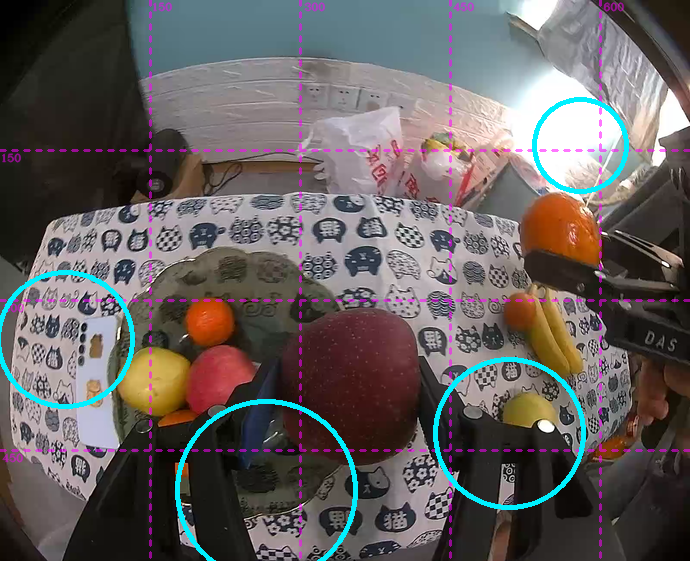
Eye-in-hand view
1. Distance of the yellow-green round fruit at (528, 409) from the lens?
206 mm
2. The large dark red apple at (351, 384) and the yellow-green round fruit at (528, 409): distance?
247 mm
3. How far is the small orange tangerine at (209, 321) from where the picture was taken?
214 mm
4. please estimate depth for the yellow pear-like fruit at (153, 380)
169 mm
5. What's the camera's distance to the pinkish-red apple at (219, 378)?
172 mm
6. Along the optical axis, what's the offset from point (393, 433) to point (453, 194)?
573 mm
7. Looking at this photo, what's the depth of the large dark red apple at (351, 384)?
80 mm
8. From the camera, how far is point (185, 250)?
276 mm
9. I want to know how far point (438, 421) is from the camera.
70 mm
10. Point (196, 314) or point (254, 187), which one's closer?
point (196, 314)
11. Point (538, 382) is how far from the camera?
278 mm
